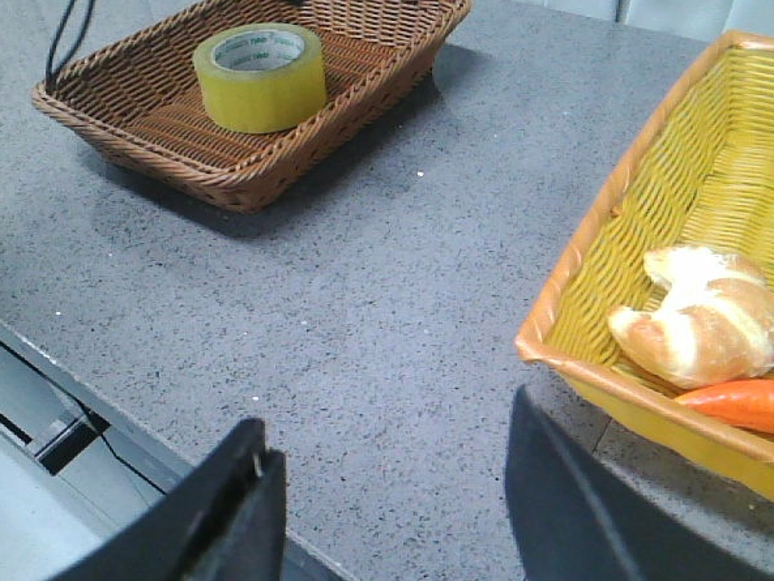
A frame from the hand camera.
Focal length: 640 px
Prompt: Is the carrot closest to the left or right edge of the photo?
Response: Right

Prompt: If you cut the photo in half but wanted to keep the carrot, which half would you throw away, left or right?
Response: Left

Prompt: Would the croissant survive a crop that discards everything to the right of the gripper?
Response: No

